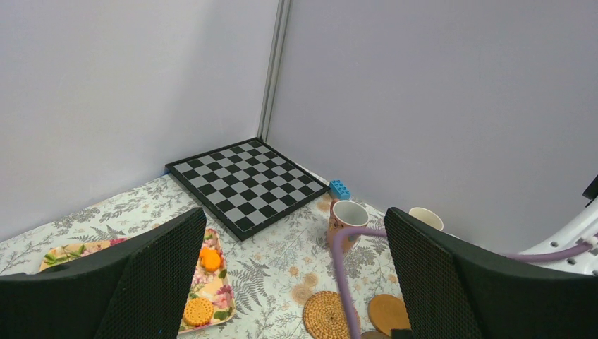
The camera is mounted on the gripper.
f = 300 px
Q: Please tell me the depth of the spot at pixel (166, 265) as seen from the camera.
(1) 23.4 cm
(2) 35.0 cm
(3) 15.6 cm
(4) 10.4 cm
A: 4
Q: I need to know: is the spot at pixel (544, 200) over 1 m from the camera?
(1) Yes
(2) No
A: 2
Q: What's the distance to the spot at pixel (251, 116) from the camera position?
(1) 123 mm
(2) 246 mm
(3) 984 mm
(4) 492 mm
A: 3
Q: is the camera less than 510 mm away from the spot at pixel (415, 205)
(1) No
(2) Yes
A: 1
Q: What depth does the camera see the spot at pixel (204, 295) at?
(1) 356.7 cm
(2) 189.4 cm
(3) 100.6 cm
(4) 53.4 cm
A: 4
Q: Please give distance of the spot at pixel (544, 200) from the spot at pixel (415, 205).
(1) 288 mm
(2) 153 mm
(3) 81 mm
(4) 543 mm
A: 1
